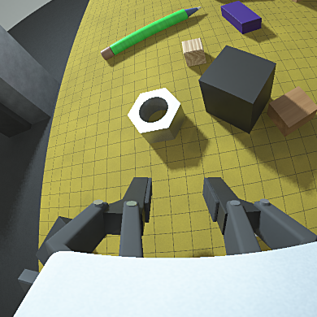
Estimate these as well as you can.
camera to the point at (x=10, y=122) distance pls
It's about 1.591 meters away.
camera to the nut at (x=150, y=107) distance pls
It's about 0.183 meters away.
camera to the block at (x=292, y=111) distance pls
It's about 0.136 meters away.
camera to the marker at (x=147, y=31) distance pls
It's about 0.226 meters away.
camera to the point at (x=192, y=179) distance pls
It's about 0.159 meters away.
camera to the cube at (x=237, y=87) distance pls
It's about 0.127 meters away.
